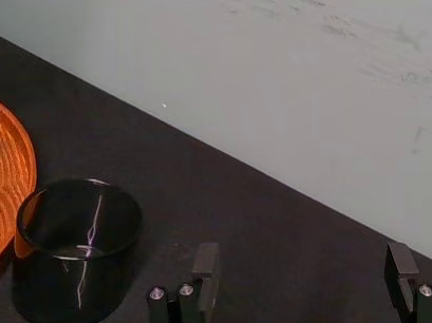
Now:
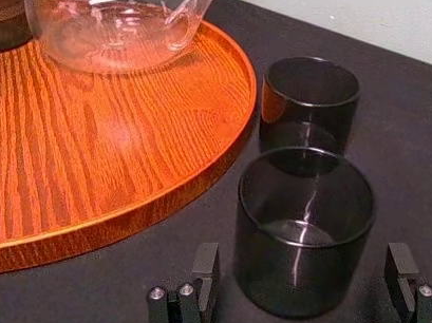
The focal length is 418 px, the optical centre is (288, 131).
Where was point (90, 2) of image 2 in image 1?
out of view
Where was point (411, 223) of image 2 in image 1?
out of view
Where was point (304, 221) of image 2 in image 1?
out of view
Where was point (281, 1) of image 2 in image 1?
[110, 79]
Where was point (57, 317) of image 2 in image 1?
out of view
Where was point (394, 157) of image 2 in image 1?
hidden
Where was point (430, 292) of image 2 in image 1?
on the gripper
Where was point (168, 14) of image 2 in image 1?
out of view
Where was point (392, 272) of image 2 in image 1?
on the gripper
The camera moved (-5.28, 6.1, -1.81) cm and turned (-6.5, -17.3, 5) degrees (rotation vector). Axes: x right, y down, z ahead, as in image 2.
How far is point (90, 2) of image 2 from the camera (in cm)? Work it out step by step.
Match in image 1: out of view, so can't triangulate
Estimated depth ≈ 31.9 cm
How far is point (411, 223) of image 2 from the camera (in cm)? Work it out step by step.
Match in image 1: out of view, so can't triangulate
Estimated depth ≈ 26.3 cm
